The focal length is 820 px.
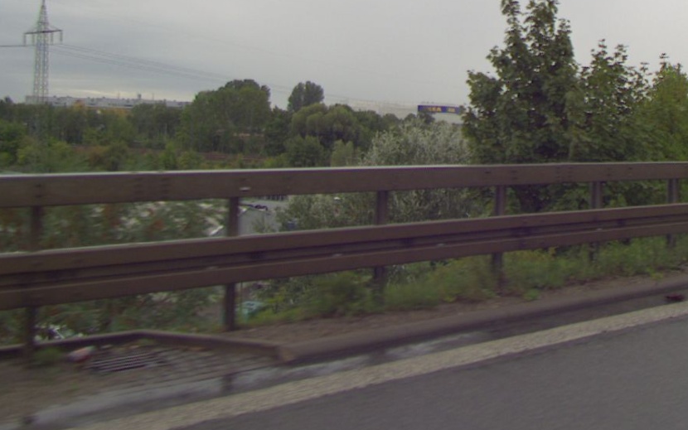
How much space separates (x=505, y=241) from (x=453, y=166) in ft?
2.53

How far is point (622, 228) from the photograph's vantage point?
7.85 m

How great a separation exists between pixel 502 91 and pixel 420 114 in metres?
30.6

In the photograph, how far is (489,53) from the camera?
15341mm

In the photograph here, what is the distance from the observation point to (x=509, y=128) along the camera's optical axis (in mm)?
14903

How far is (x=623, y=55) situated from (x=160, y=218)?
9024 millimetres

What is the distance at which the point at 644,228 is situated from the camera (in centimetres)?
801

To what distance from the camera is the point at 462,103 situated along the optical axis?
1505cm

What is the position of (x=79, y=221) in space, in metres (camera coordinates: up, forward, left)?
(-0.04, 8.98, 2.72)

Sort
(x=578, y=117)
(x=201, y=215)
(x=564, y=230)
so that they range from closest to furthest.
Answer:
(x=564, y=230) < (x=201, y=215) < (x=578, y=117)

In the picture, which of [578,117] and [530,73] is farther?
[530,73]

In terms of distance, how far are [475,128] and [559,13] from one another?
8.48 ft

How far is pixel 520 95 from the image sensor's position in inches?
580

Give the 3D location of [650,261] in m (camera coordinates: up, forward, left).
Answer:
(-0.47, 8.35, -3.20)

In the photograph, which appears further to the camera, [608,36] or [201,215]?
[608,36]

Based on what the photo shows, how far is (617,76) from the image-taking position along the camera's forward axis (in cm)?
1451

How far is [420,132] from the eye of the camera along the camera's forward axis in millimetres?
46482

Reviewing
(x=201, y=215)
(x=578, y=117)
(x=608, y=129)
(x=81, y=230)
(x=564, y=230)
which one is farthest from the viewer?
(x=608, y=129)

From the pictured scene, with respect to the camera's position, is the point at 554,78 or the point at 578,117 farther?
the point at 554,78

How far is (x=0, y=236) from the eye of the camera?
35.0 ft

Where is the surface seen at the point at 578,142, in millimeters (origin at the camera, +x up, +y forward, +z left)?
(1117, 12916, -3817)

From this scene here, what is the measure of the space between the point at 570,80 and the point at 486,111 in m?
2.55

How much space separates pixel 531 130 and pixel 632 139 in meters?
1.82
